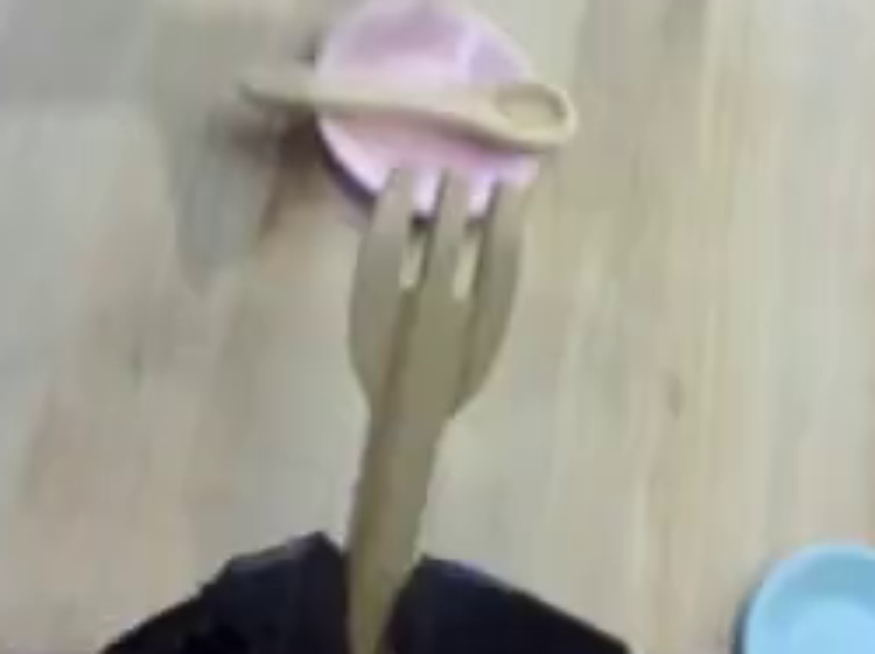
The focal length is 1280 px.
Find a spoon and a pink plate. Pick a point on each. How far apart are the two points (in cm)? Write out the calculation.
Spoon: at (519, 113), depth ≈ 41.5 cm
Pink plate: at (407, 40), depth ≈ 42.1 cm
Difference across the image ≈ 4.4 cm
Depth difference = 42.1 - 41.5 = 0.6 cm
Straight-line distance = sqrt(difference across the image^2 + depth difference^2) = sqrt(4.4^2 + 0.6^2) = 4.4 cm
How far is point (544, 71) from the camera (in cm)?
44.3
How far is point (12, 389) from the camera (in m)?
0.363
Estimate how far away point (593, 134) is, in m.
0.441
